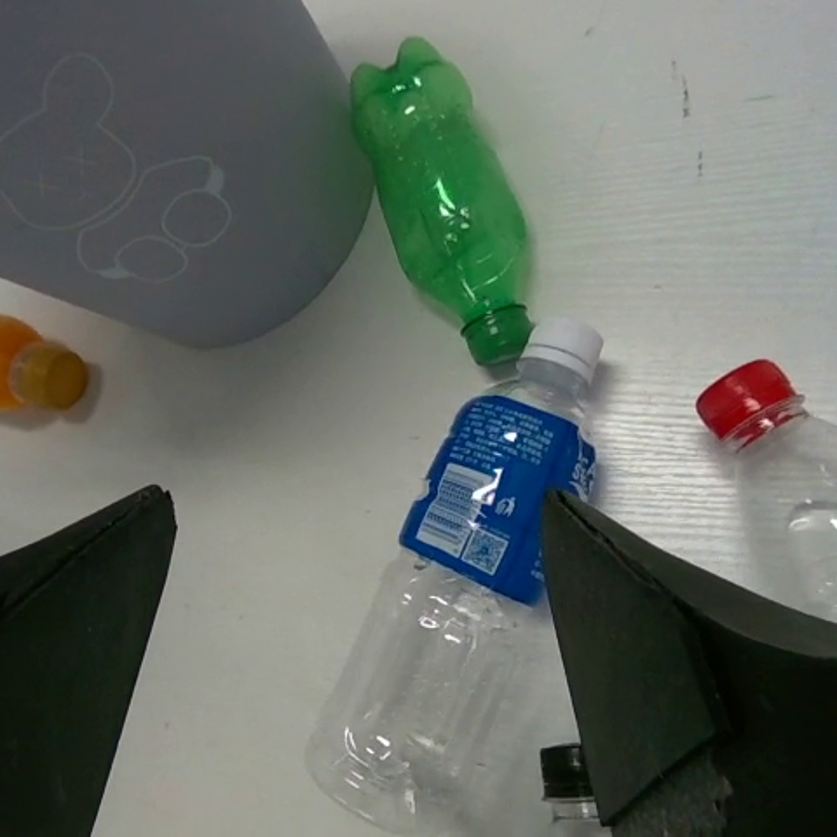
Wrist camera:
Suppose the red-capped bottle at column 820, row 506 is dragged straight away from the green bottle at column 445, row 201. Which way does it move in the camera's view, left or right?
right
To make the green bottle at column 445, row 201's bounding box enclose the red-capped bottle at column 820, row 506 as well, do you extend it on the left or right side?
right
